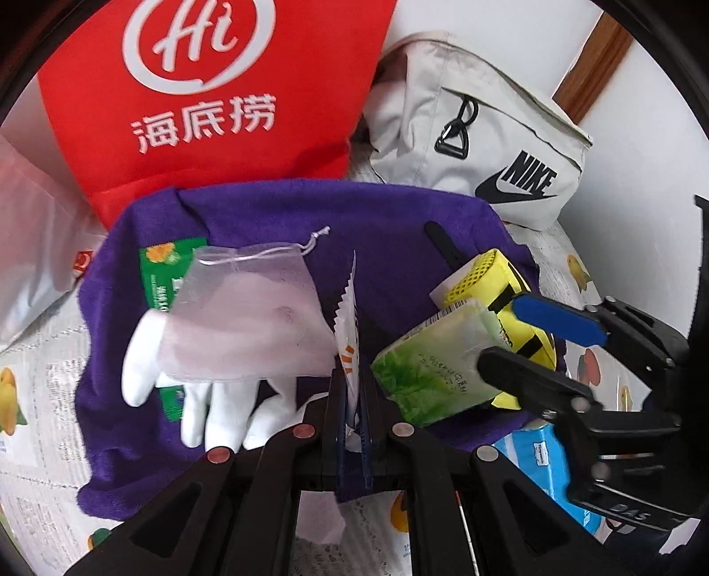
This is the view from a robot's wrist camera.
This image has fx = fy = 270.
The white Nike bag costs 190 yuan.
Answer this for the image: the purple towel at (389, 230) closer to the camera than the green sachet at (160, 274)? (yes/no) no
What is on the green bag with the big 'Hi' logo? The bag with the big 'Hi' logo is red, not green, and has white Chinese characters under the logo.
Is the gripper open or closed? The gripper looks closed, with its fingers together around a thin packet.
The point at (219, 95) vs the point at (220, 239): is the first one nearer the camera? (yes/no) yes
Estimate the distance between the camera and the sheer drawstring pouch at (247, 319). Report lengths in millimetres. Depth: 126 mm.
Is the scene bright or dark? The scene is brightly lit, and most things are easy to see.
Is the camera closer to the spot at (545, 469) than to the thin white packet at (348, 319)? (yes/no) no
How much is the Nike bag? The Nike bag costs 190 yuan.
